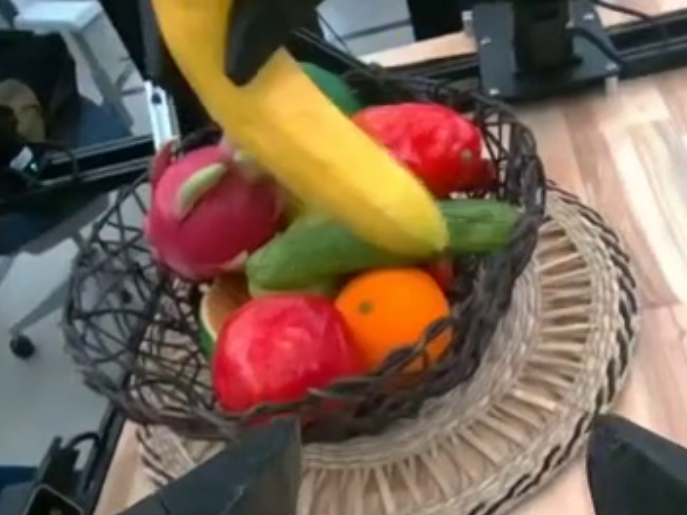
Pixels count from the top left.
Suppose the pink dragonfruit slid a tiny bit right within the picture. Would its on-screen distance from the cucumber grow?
No.
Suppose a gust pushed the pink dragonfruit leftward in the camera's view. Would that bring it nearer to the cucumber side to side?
No.
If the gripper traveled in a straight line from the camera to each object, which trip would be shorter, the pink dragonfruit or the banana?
The banana.
